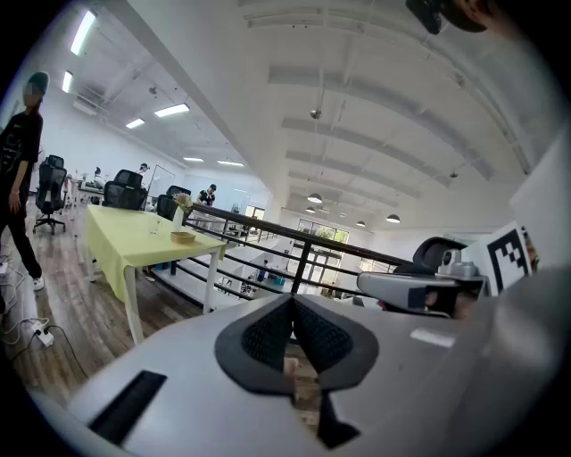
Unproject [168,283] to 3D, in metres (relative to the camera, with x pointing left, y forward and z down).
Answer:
(1.324, 1.153, 0.635)

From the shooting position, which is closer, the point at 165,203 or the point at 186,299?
the point at 186,299

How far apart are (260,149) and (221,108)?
1.581m

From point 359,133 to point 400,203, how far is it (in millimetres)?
4211

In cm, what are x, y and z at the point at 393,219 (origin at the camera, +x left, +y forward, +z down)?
(-369.3, 390.9, -26.6)

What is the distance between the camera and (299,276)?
114.0 cm

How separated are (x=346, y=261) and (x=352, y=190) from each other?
3.887m

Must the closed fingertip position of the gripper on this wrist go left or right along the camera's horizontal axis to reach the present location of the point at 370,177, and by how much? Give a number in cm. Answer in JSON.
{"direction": "right", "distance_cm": 300.4}

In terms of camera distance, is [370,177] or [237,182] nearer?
[370,177]

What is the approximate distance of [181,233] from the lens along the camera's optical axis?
80.5cm

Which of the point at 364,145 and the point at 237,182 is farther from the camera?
the point at 237,182

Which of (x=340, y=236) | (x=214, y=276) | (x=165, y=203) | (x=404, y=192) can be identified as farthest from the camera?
(x=340, y=236)

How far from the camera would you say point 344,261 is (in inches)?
276.74

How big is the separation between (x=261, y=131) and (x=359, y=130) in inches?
92.29

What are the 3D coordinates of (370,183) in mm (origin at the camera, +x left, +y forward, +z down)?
(-3284, 4619, -1698)

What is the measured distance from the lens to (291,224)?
6973 millimetres

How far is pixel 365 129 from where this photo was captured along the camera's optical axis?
2556mm

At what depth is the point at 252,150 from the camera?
2530mm

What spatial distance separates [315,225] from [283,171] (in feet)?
10.230

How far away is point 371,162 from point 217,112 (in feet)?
13.871

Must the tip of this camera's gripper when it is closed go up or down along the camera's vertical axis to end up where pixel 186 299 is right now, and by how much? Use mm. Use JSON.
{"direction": "down", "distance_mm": 711}

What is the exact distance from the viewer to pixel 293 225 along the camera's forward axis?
695.7cm

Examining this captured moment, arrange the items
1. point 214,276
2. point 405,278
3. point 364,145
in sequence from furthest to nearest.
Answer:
point 364,145, point 214,276, point 405,278

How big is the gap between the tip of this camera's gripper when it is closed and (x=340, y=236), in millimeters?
7197

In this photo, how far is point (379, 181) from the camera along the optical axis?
163.96 inches

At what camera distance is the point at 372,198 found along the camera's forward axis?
5.277 meters

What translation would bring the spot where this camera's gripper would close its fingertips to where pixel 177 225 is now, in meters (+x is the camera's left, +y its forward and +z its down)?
(0.864, 0.785, -0.065)
